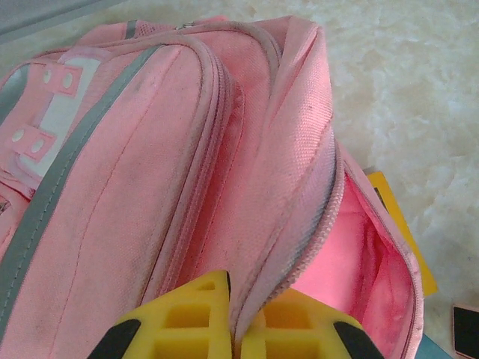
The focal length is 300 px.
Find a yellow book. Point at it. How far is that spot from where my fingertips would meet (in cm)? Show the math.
Where the fingertips would meet: pixel (237, 289), depth ≈ 9.4 cm
Yellow book: pixel (378, 179), depth ≈ 34.1 cm
Forward = object depth − fingertip depth = 34.1 − 9.4 = 24.7 cm
Right of the fingertips ≈ 16.7 cm
Down from the fingertips ≈ -3.7 cm
Distance = √(forward² + right² + down²) = √(24.7² + 16.7² + (-3.7)²) = 30.0 cm
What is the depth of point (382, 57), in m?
0.397
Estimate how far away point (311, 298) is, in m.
0.074
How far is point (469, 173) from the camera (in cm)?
36.5
